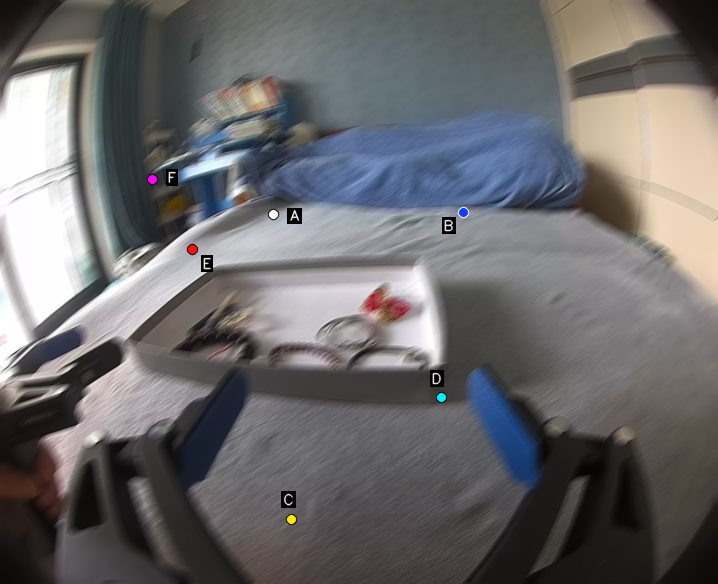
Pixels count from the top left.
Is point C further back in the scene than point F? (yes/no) no
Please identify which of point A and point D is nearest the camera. point D
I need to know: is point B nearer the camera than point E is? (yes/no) no
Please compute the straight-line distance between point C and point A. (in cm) 89.9 cm
